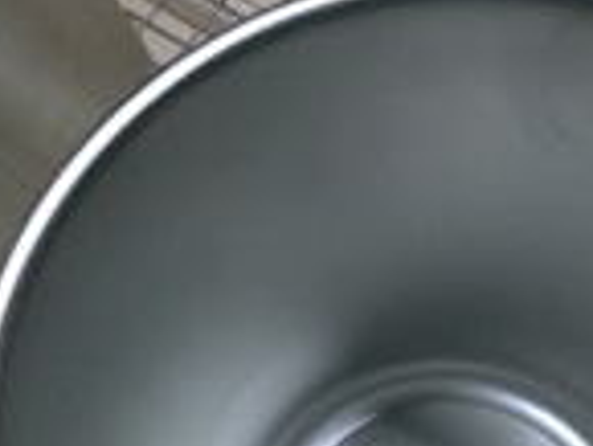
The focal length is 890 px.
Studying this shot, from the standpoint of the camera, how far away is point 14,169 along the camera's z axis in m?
0.142

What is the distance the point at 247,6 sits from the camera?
0.229 metres

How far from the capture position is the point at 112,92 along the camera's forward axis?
0.526 ft

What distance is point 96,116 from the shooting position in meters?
0.155

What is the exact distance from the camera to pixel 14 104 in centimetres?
13.4
